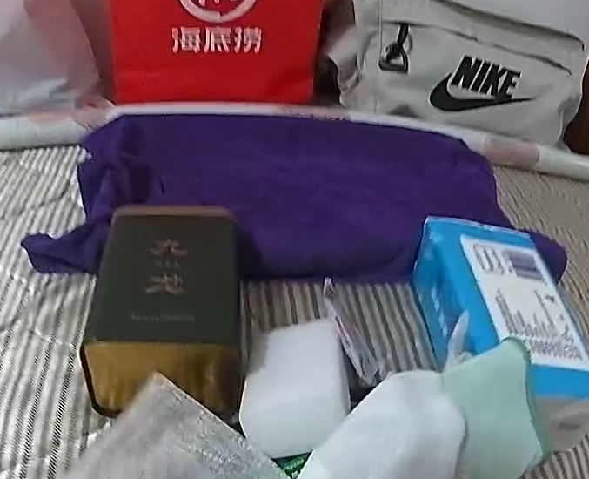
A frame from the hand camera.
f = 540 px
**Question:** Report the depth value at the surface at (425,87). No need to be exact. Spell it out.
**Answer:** fifty-nine centimetres

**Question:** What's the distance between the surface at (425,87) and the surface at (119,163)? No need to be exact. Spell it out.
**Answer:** thirty-six centimetres

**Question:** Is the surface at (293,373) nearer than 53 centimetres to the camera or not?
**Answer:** yep

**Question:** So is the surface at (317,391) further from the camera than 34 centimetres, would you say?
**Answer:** nope

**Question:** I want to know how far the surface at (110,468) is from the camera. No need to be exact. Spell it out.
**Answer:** twenty-four centimetres

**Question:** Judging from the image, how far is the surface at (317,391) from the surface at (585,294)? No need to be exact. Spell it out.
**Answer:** thirty-three centimetres

